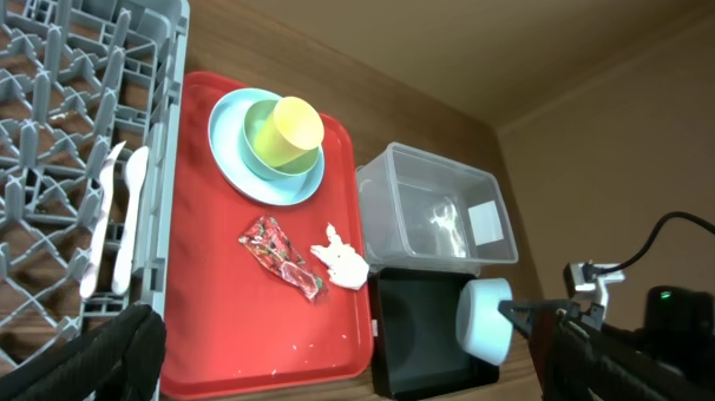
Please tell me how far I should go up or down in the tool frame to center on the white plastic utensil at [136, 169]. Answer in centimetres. down 8 centimetres
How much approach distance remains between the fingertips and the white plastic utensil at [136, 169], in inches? about 12 inches
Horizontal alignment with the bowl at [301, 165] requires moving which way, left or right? left
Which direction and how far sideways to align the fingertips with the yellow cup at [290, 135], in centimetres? left 7 centimetres
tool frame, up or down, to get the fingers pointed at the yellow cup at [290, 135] down
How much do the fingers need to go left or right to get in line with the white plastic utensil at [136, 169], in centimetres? left 22 centimetres
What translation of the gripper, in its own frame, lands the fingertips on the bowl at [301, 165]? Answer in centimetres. left 6 centimetres, down 13 centimetres and forward 42 centimetres
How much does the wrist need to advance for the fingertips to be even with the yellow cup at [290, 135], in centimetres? about 39 centimetres
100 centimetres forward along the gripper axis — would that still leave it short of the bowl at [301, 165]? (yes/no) no
